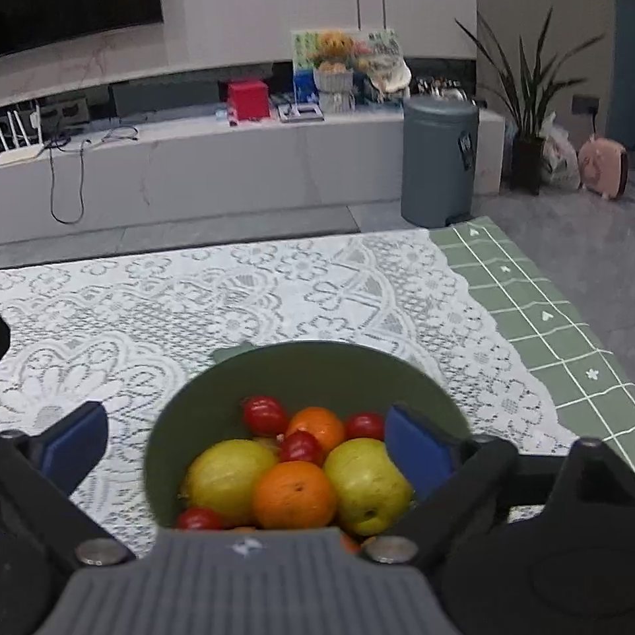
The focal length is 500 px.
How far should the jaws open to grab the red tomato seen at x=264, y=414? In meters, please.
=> 0.031 meters wide.
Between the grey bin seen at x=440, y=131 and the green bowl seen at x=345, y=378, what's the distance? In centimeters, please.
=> 124.9 centimeters or so.
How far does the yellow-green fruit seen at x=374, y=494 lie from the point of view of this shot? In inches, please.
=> Somewhere near 10.6 inches.
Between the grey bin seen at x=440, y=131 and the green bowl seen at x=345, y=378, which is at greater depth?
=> The grey bin, it's more distant.
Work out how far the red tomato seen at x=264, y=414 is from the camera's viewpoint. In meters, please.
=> Maybe 0.342 meters.
